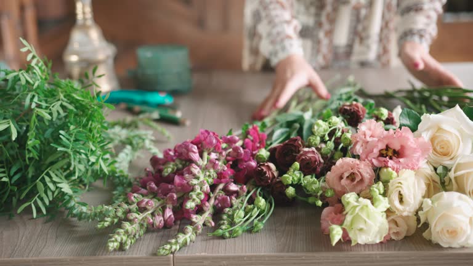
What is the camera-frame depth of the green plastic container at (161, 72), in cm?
129.2
